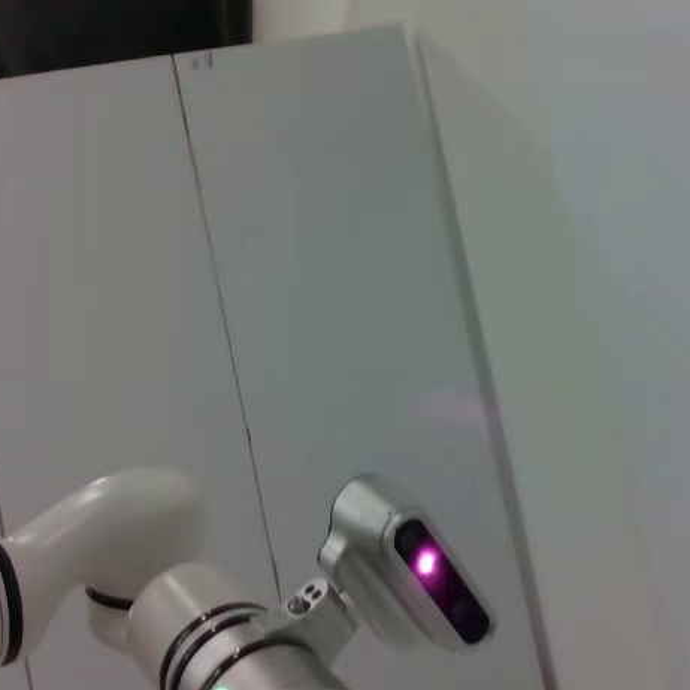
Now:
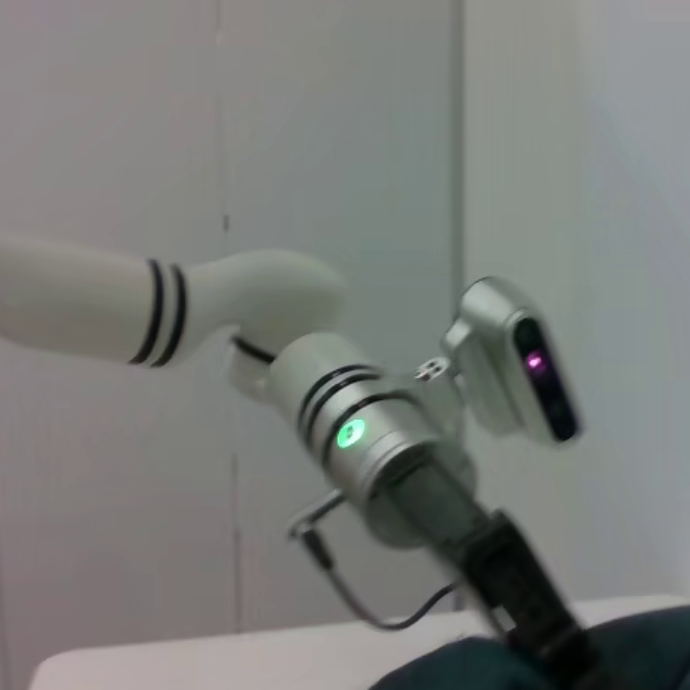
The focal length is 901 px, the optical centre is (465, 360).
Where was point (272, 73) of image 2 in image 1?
[268, 296]
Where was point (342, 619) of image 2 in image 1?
out of view
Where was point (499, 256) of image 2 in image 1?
[533, 430]
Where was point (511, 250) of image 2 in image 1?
[543, 422]
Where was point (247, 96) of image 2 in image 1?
[247, 324]
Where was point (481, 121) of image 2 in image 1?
[484, 294]
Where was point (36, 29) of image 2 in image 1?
[29, 308]
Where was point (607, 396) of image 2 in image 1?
[682, 577]
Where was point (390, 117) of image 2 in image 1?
[394, 310]
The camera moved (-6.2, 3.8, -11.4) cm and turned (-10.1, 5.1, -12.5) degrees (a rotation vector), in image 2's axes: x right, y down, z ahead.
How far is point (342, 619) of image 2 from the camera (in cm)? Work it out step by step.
In image 1: out of view, so can't triangulate
Depth by eye ≈ 152.1 cm
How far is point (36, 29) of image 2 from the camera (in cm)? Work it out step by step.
In image 1: (29, 308)
Lens distortion: small
Without the rotation = (29, 308) rotated by (10.1, -5.1, 12.5) degrees = (-51, 28)
Disparity in x = -51 - 36 = -87 px
Pixels from centre = -51 - 465 = -516 px
Depth = (focal length · move right - pixels from centre · move ahead) / disparity = (901 · (-6.2) - (-516) · (-11.4)) / (-87) = (-5586.2 - 5882.4) / (-87) = -11468.6 / (-87) = 131.8 cm
